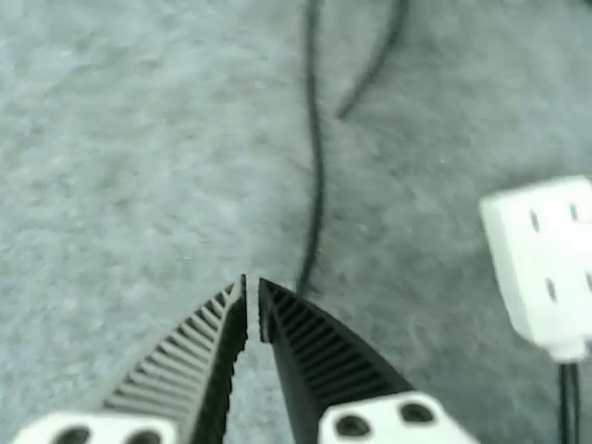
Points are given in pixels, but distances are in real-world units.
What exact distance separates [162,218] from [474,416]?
12.5cm

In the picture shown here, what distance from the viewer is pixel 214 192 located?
0.15 m

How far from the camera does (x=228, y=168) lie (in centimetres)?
15.1

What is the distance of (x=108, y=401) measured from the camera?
77mm

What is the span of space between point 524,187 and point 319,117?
2.88 inches

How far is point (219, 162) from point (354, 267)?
61 millimetres

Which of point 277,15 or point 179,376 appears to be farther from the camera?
point 277,15

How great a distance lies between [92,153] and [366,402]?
0.425 feet

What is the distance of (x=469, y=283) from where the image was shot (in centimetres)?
14.2

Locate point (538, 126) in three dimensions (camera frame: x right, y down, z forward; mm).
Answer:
(85, -30, 143)

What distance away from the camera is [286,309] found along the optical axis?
111 mm

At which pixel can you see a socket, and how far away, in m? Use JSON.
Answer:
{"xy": [546, 268], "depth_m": 0.124}

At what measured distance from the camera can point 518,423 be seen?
13.8cm

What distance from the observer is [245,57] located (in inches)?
6.05

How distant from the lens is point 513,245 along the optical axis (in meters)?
0.13

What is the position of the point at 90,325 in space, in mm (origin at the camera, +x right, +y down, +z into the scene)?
(-70, 39, 150)

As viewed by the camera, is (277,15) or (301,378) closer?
(301,378)

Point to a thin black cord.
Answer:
[314, 139]
